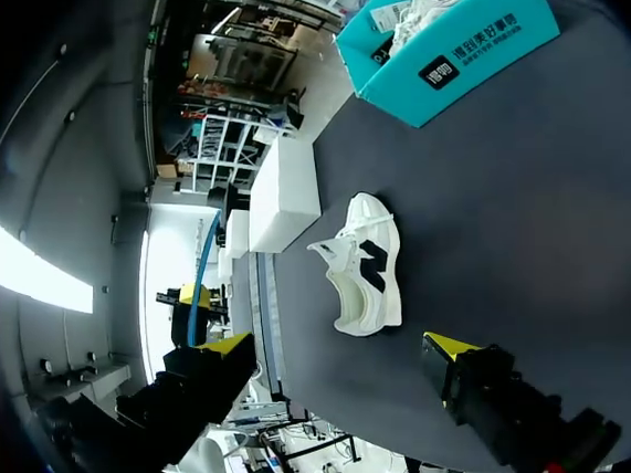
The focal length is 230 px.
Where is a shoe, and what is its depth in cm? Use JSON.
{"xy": [360, 255], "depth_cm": 42.3}
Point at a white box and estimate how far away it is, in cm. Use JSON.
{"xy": [284, 207], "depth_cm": 64.0}
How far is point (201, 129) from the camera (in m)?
2.69
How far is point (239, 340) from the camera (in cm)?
9.3
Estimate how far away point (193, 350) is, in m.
0.07
